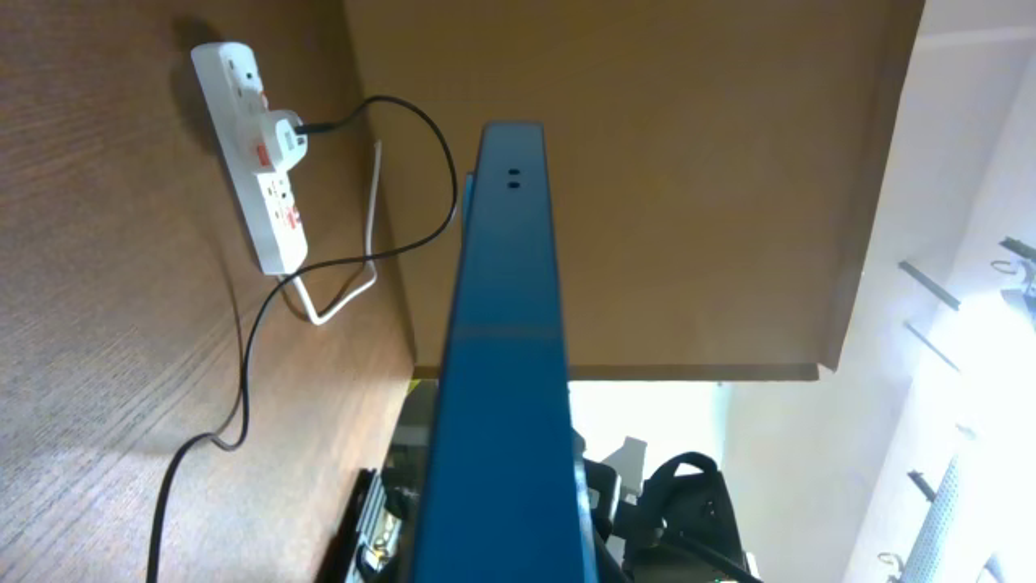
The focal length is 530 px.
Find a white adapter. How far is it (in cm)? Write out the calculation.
Location: (264, 148)
Endpoints: (230, 42), (302, 259)
Apparent span = √((302 - 230)² + (259 - 42)²) = 229 px
Real span ≈ 20.5 cm
Distance from the camera = focal length · real span / apparent span = 530 · 20.5 / 229 = 47.4 cm
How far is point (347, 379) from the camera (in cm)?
69.5
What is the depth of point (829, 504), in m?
3.084
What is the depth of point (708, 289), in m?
0.921
